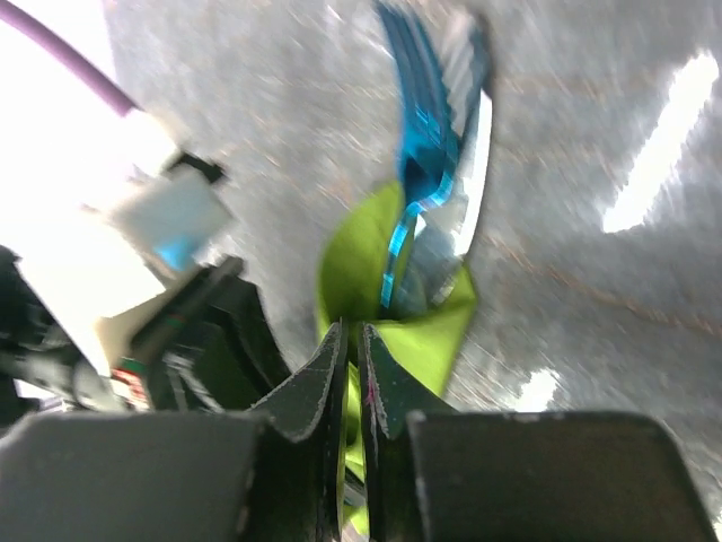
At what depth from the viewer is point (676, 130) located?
0.085m

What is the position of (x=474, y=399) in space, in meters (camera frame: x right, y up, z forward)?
(0.041, -0.045, 0.155)

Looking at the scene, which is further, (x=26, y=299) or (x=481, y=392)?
(x=26, y=299)

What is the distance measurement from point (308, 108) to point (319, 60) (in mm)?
22

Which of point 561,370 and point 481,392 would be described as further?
point 481,392

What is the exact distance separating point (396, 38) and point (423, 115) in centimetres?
2.7

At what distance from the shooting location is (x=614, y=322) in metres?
0.106

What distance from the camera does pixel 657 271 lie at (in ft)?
0.311

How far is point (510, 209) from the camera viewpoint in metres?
0.121

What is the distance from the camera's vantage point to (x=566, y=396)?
123 mm

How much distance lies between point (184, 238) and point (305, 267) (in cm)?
10.7

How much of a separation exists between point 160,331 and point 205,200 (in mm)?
57

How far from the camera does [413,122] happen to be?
135 mm

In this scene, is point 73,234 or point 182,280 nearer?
point 73,234

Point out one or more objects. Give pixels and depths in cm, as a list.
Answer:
- blue utensil (420, 148): 13.6 cm

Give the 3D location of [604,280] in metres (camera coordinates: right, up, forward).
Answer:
(0.059, -0.002, 0.105)

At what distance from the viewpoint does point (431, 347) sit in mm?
153

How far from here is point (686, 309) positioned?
0.092 m
